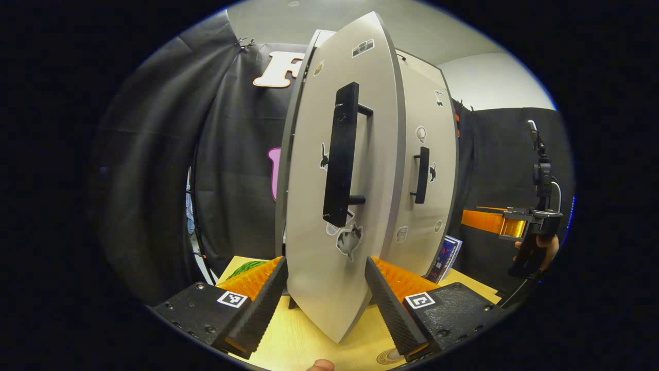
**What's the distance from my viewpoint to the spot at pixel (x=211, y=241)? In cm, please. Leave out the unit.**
53.3

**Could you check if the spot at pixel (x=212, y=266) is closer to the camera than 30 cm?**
no

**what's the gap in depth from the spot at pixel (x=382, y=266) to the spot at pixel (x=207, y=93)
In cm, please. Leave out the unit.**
28.9

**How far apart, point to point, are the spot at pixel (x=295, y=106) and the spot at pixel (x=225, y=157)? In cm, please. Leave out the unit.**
40.0

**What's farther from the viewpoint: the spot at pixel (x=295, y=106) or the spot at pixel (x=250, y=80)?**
spot at pixel (x=250, y=80)

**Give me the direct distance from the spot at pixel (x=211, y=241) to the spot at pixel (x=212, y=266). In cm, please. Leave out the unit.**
15.4

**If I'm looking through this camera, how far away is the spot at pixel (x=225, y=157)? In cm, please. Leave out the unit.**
51.4

